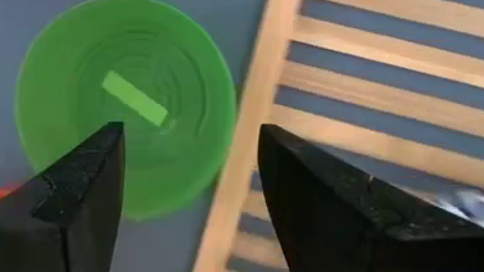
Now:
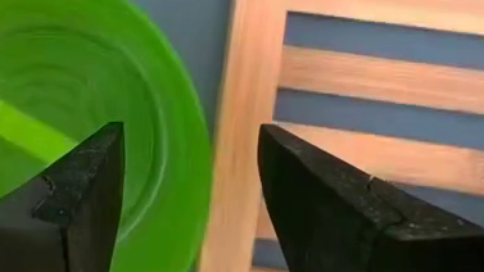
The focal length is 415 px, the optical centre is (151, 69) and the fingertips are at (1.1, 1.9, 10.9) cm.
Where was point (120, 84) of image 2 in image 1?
[186, 70]
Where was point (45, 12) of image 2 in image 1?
[147, 24]
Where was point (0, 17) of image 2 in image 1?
[120, 26]
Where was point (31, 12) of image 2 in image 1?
[141, 24]
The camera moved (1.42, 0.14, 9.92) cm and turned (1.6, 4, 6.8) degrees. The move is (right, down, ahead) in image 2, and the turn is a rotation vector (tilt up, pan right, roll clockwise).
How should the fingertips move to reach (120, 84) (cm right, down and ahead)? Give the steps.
Match in image 1: (186, 70)
Lens distortion: small
Corrected for the turn = (186, 70) rotated by (-1.6, -4, -6.8) degrees = (158, 79)
Disparity in x = 158 − 120 = 38 px
Pixels from centre = 158 − 151 = 7 px
Depth = (focal length × move right − pixels from centre × move ahead) / disparity = (415 × 1.42 − 7 × 9.92) / 38 = (589.3 − 69.44) / 38 = 519.86 / 38 = 13.7 cm
Right of the camera = (x − centre x) × depth / focal length = (120 − 151) × 13.7 / 415 = -1.0 cm
Down from the camera = (y − centre y) × depth / focal length = (84 − 69) × 13.7 / 415 = 0.5 cm
Offset = (right, down, depth) − fingertips = (-1.0, 0.5, 13.7) − (1.1, 1.9, 10.9) = (-2.1, -1.4, 2.8) cm
Between the fingers? no
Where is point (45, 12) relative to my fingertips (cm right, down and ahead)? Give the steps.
Match in image 1: (147, 24)
Lens distortion: small
Corrected for the turn = (147, 24) rotated by (-1.6, -4, -6.8) degrees = (113, 38)
Disparity in x = 113 − 45 = 68 px
Pixels from centre = 113 − 151 = -38 px
Depth = (focal length × move right − pixels from centre × move ahead) / disparity = (415 × 1.42 − (-38) × 9.92) / 68 = (589.3 − (-376.96)) / 68 = 966.26 / 68 = 14.2 cm
Right of the camera = (x − centre x) × depth / focal length = (45 − 151) × 14.2 / 415 = -3.6 cm
Down from the camera = (y − centre y) × depth / focal length = (12 − 69) × 14.2 / 415 = -2.0 cm
Offset = (right, down, depth) − fingertips = (-3.6, -2.0, 14.2) − (1.1, 1.9, 10.9) = (-4.7, -3.9, 3.3) cm
Between the fingers? no
